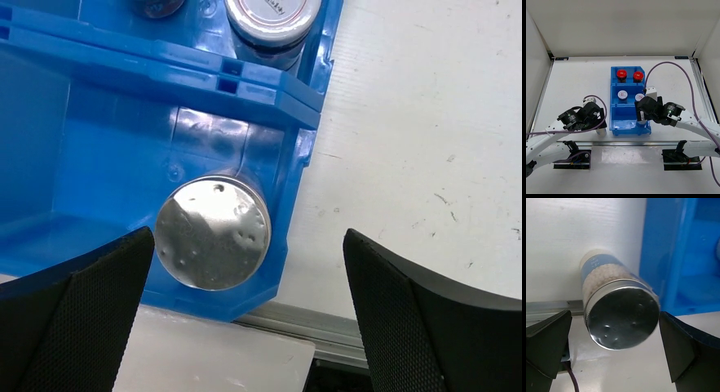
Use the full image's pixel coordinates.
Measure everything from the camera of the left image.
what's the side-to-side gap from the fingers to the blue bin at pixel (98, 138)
Approximately 5.8 in to the left.
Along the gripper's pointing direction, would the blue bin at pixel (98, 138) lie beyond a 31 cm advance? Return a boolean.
false
